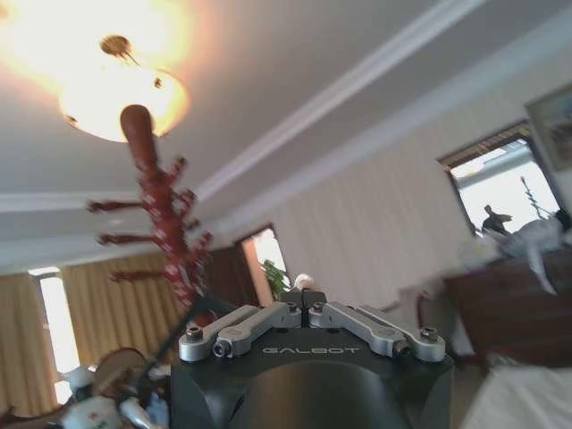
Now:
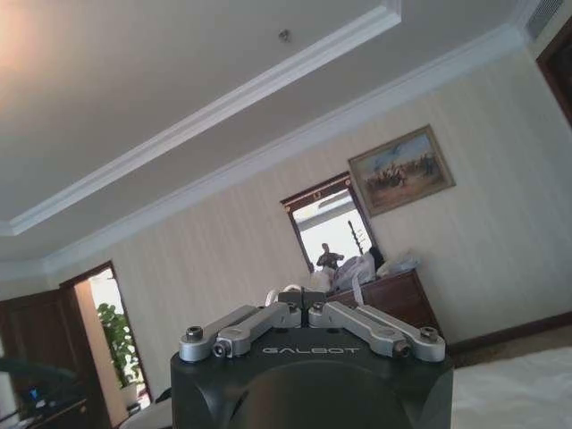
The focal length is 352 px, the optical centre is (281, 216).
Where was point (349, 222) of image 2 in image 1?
[522, 178]
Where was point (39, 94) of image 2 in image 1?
[213, 80]
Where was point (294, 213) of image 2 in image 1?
[453, 170]
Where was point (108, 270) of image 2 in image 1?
[269, 230]
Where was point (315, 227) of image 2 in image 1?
[480, 183]
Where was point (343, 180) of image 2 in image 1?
[518, 129]
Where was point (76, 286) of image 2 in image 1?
[244, 244]
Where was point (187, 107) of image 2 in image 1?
[336, 71]
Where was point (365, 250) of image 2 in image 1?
[546, 212]
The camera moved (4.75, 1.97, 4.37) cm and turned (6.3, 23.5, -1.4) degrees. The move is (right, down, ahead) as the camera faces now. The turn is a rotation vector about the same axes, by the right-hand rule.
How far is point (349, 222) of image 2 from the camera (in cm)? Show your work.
Match in image 1: (522, 178)
Lens distortion: small
Corrected for the turn = (522, 178) rotated by (-6.3, -23.5, 1.4) degrees = (348, 224)
Disparity in y = 224 - 222 = 2 px, too small to triangulate
Depth by eye ~ 338.2 cm
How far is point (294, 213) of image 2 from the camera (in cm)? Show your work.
Match in image 1: (453, 170)
Lens distortion: small
Corrected for the turn = (453, 170) rotated by (-6.3, -23.5, 1.4) degrees = (296, 214)
Disparity in x = 296 - 294 = 2 px, too small to triangulate
Depth by eye ~ 356.5 cm
